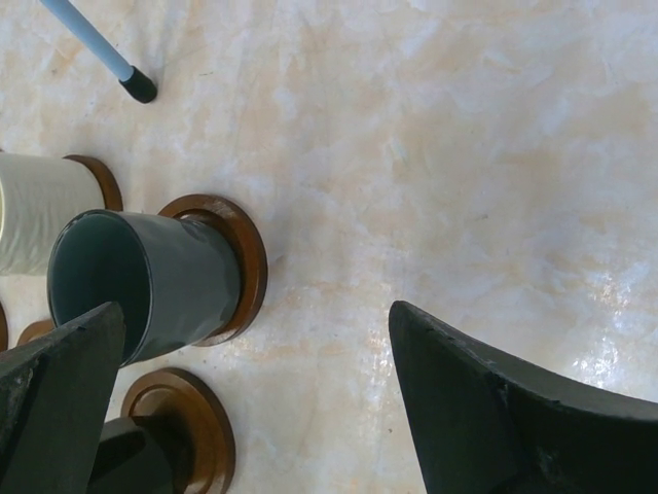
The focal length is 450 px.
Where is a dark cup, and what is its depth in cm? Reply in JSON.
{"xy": [153, 262], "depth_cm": 22.8}
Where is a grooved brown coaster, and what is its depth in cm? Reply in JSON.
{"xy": [205, 208], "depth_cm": 31.4}
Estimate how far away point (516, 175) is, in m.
0.23
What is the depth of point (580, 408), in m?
0.07
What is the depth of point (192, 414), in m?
0.33
